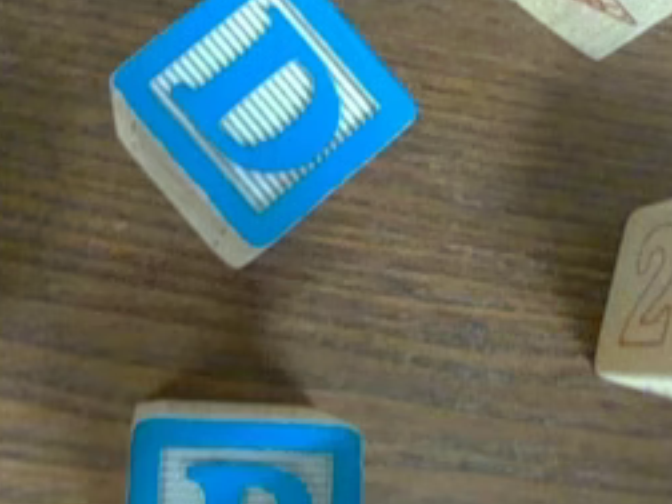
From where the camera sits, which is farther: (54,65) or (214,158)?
(54,65)

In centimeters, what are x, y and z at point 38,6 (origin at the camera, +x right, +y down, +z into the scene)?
(-4.9, -4.0, 14.1)

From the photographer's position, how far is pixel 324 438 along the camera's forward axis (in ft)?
0.366

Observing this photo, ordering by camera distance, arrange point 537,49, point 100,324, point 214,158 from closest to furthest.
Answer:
1. point 214,158
2. point 100,324
3. point 537,49

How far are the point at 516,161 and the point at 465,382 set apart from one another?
40 millimetres

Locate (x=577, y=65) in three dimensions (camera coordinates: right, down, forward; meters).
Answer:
(0.042, -0.033, 0.160)

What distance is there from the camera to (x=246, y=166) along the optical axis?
11.4 cm

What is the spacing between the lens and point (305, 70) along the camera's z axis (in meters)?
0.117

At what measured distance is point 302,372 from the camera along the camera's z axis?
0.470 feet

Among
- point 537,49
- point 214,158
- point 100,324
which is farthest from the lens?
point 537,49

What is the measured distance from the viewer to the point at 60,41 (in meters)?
0.141

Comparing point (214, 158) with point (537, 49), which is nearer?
point (214, 158)

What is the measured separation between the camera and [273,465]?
0.110 m

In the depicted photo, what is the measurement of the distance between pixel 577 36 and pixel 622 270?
0.041m

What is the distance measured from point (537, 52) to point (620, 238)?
3.6cm

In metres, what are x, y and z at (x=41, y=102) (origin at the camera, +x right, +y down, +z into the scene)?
(-0.048, -0.024, 0.140)

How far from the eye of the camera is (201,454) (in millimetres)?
108

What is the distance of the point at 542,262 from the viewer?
0.154 metres

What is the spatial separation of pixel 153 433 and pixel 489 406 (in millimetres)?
65

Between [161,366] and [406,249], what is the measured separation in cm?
4.6

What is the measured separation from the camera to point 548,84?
0.518ft

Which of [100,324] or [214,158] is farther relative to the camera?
[100,324]
